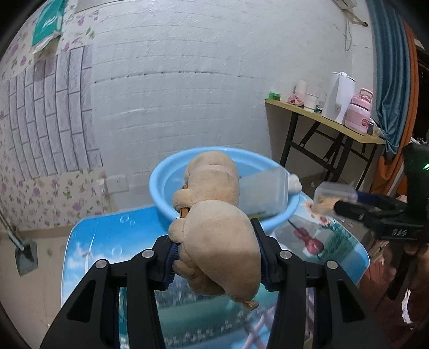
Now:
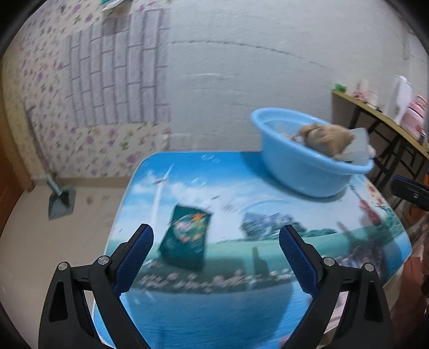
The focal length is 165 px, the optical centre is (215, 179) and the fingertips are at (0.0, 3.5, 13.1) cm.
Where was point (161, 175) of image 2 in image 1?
[87, 247]
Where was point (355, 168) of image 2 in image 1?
[269, 223]
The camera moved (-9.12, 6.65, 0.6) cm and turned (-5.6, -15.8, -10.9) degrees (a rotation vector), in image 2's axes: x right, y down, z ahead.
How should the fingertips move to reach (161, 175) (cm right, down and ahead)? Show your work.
Match in image 1: (87, 247)
Lens distortion: too large to triangulate
Estimated depth: about 27.8 cm
Right of the camera: about -9.4 cm
Down from the camera: about -0.6 cm
Offset = (right, down, depth) - fingertips = (-9.4, -0.6, 27.8) - (0.0, 3.5, 13.1) = (-9.4, -4.1, 14.7) cm
Would closing now pinch that exact spot? no
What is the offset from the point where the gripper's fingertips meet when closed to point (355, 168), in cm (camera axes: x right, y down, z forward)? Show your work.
Match in image 1: (269, 223)
Lens distortion: too large to triangulate
Estimated depth: about 15.9 cm
Right of the camera: about 18.6 cm
Down from the camera: about -1.5 cm
Offset = (right, down, depth) - fingertips = (18.6, -1.5, 15.9) - (0.0, 3.5, 13.1) = (18.6, -5.0, 2.8) cm
Would closing now pinch that exact spot? no
